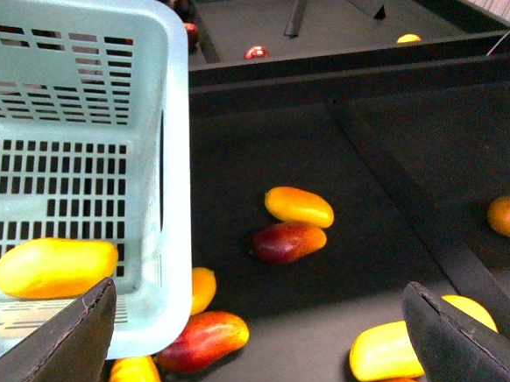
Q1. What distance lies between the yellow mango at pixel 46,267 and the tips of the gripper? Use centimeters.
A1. Around 32.5 centimeters

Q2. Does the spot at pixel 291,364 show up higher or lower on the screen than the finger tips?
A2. Lower

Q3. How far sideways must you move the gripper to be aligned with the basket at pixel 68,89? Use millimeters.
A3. 185 millimeters to the left

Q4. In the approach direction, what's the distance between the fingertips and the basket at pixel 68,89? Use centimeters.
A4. Around 31.8 centimeters

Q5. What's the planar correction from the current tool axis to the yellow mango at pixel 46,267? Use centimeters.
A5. 19.8 centimeters to the left and 15.6 centimeters down

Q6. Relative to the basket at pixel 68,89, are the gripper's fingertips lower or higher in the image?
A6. Lower

